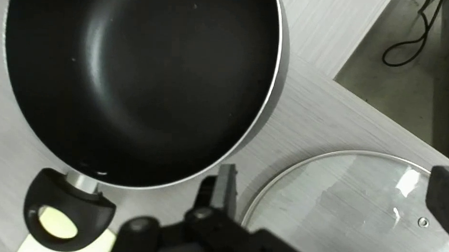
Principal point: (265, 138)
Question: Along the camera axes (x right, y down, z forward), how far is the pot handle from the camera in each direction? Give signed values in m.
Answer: (-0.154, 0.059, 0.302)

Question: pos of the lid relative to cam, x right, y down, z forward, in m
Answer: (0.080, 0.070, 0.367)

